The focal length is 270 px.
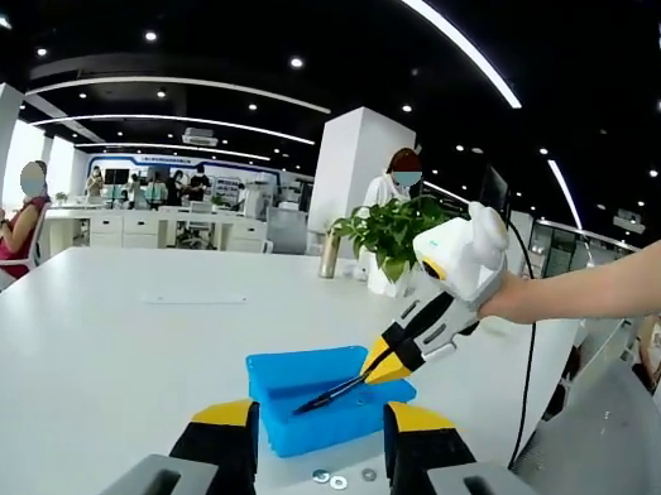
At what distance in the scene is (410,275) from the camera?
0.833 meters

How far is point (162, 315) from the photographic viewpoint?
426mm

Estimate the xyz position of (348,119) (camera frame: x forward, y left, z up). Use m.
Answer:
(3.385, -0.248, 1.786)

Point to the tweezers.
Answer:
[340,392]

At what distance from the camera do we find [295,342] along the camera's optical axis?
1.431 feet

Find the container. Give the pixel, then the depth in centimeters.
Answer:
(285, 432), 18.0 centimeters

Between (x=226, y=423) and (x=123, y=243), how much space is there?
2724 mm

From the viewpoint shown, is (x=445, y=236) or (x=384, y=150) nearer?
(x=445, y=236)

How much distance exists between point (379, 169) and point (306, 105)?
1.458 m

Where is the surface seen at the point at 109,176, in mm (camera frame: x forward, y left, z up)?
(3429, 3925, 1421)

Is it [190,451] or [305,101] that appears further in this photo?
[305,101]

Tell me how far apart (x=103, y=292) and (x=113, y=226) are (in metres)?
2.151

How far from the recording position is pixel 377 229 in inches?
31.10

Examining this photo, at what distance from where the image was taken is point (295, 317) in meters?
0.549

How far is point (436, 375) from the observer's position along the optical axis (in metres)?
0.386

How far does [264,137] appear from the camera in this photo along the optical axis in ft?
15.839

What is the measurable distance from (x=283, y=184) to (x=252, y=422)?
17.928 ft

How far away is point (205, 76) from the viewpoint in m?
2.713
